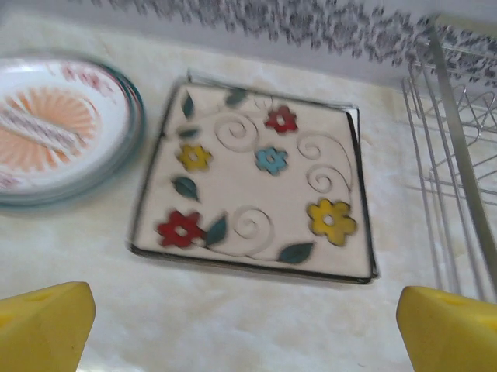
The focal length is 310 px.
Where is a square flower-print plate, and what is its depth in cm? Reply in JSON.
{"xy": [254, 185], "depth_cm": 30.4}
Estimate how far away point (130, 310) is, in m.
0.265
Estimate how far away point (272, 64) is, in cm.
44.8
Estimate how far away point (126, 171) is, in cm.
32.9
